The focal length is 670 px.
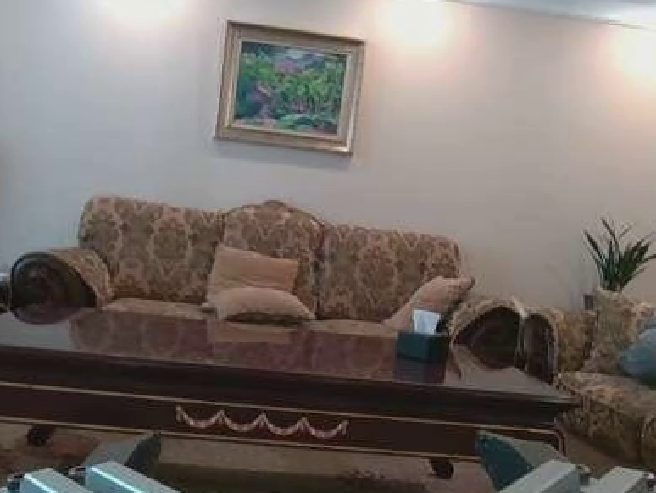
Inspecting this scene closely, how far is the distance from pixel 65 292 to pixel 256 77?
1.698 meters

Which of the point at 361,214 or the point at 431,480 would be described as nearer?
the point at 431,480

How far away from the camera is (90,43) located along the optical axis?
3716mm

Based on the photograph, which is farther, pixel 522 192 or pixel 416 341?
pixel 522 192

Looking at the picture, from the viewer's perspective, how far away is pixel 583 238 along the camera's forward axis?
161.24 inches

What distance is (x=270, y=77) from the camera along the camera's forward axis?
12.598 ft

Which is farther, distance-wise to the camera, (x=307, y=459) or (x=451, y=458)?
(x=307, y=459)

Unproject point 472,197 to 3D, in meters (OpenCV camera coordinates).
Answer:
(0.844, -0.285, 4.008)

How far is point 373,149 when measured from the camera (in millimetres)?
3933

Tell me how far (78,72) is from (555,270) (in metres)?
3.002

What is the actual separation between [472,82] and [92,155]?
2230 mm

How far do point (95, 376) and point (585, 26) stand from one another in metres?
3.610

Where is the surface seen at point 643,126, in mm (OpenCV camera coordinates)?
(1885, -716, 4138)

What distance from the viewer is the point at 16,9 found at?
12.010 ft

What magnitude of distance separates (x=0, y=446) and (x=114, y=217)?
1485 millimetres

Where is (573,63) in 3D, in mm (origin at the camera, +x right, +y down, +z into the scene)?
(1445, -1076, 4081)

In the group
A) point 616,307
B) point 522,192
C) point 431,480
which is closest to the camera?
point 431,480

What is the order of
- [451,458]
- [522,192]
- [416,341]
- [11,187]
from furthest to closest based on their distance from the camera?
[522,192] → [11,187] → [416,341] → [451,458]

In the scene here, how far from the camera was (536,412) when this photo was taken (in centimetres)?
182.2

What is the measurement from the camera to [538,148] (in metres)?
4.056

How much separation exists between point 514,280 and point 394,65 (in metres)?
1.455

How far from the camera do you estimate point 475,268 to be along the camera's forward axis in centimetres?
401.1

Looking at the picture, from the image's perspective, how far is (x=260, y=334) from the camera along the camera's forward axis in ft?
7.448
